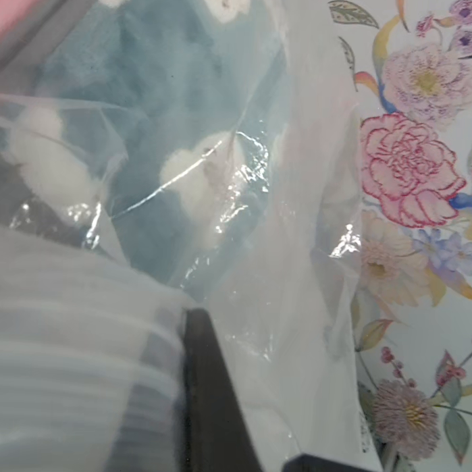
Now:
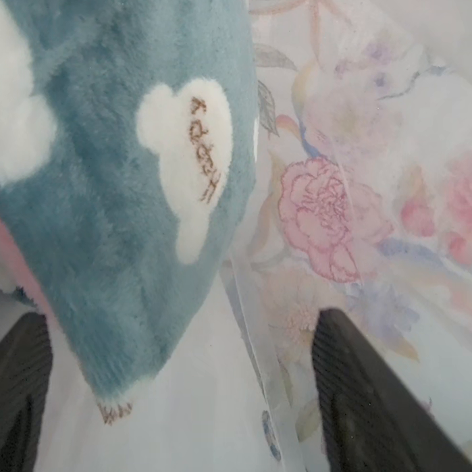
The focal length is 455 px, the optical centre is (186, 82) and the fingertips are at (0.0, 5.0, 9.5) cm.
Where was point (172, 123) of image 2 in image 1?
[188, 170]
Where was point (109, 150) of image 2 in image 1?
[142, 196]
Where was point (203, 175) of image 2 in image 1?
[217, 195]
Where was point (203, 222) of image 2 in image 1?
[219, 225]
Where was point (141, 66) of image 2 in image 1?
[161, 144]
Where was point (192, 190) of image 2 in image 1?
[208, 207]
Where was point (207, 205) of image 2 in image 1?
[222, 214]
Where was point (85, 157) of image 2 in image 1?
[126, 204]
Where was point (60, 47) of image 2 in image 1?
[103, 155]
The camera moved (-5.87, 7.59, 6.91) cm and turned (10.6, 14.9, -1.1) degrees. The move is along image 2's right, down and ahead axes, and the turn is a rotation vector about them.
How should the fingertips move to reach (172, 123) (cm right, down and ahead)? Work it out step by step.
Match in image 1: (188, 170)
Lens distortion: small
With the camera's turn undone = (188, 170) rotated by (-10.6, -14.9, 1.1) degrees = (61, 266)
Shift in y = 266 − 123 = 143 px
Pixels from centre = 266 − 82 = 184 px
Depth = (focal length × move down − pixels from centre × move ahead) ÷ shift = (455 × 7.59 − 184 × 6.91) ÷ 143 = (3453.45 − 1271.44) ÷ 143 = 2182.01 ÷ 143 = 15.3 cm
Right of the camera = (x − centre x) × depth ÷ focal length = (172 − 186) × 15.3 ÷ 455 = -0.5 cm
Down from the camera = (y − centre y) × depth ÷ focal length = (123 − 82) × 15.3 ÷ 455 = 1.4 cm
Offset = (right, down, depth) − fingertips = (-0.5, 1.4, 15.3) − (0.0, 5.0, 9.5) = (-0.5, -3.6, 5.8) cm
Between the fingers? no
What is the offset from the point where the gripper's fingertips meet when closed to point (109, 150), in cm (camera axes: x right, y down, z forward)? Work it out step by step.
Match in image 1: (142, 196)
Lens distortion: small
With the camera's turn undone = (142, 196) rotated by (-10.6, -14.9, 1.1) degrees = (5, 300)
Shift in y = 300 − 150 = 150 px
Pixels from centre = 300 − 82 = 218 px
Depth = (focal length × move down − pixels from centre × move ahead) ÷ shift = (455 × 7.59 − 218 × 6.91) ÷ 150 = (3453.45 − 1506.38) ÷ 150 = 1947.07 ÷ 150 = 13.0 cm
Right of the camera = (x − centre x) × depth ÷ focal length = (109 − 186) × 13.0 ÷ 455 = -2.2 cm
Down from the camera = (y − centre y) × depth ÷ focal length = (150 − 82) × 13.0 ÷ 455 = 1.9 cm
Offset = (right, down, depth) − fingertips = (-2.2, 1.9, 13.0) − (0.0, 5.0, 9.5) = (-2.2, -3.1, 3.5) cm
Between the fingers? no
